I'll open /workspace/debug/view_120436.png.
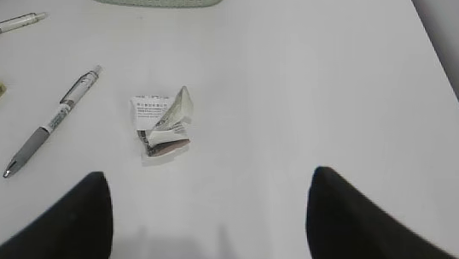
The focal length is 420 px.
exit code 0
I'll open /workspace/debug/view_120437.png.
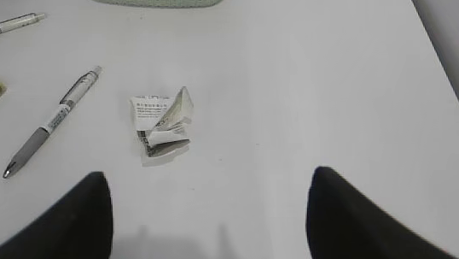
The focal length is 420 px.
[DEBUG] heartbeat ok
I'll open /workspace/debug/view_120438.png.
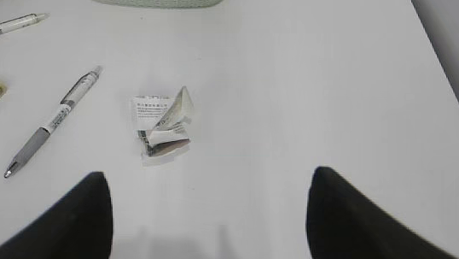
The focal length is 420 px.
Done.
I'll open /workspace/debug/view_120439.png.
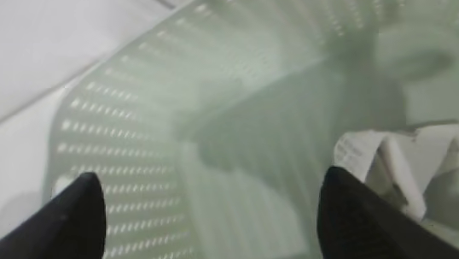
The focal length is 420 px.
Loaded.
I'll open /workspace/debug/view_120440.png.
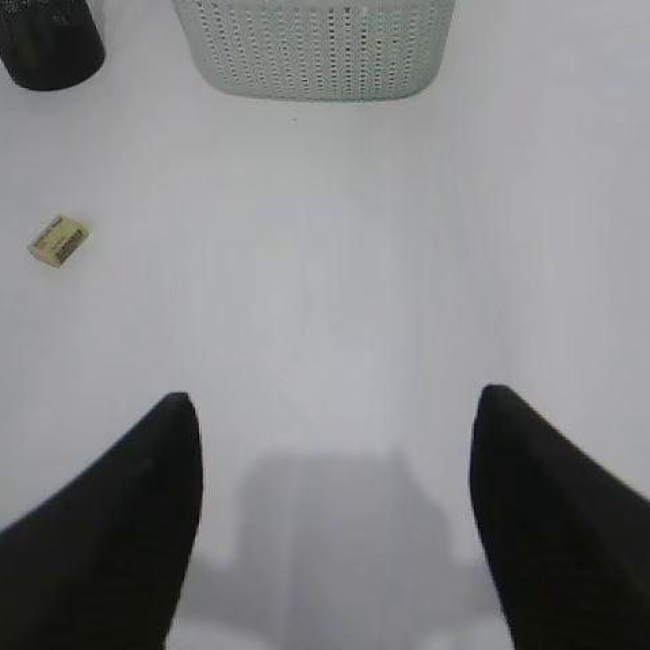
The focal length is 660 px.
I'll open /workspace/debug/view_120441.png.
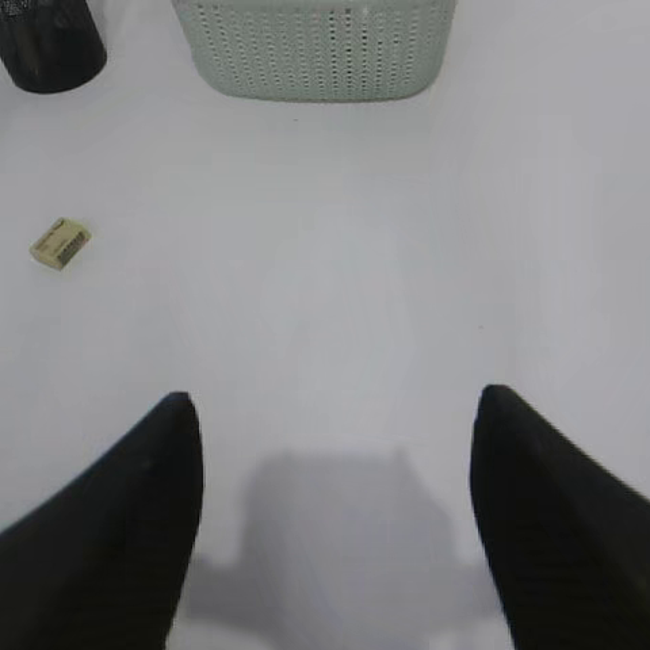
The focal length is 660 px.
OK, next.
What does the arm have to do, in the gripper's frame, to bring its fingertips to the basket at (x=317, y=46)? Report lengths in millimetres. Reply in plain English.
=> 7 millimetres to the left, 41 millimetres up and 408 millimetres forward to reach the basket at (x=317, y=46).
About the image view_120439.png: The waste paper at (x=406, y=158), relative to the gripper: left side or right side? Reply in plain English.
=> right
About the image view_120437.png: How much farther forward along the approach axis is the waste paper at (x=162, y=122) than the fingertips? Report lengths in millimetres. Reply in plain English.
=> Looks like 255 millimetres.
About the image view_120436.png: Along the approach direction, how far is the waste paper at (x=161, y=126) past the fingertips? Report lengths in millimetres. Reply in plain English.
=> Roughly 255 millimetres.
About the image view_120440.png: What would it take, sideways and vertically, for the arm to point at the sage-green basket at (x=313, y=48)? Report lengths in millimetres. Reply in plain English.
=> It needs 10 millimetres to the left and 40 millimetres up.
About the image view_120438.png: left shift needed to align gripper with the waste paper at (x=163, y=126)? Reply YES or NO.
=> YES.
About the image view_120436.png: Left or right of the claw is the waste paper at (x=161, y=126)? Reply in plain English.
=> Pretty sure it's left.
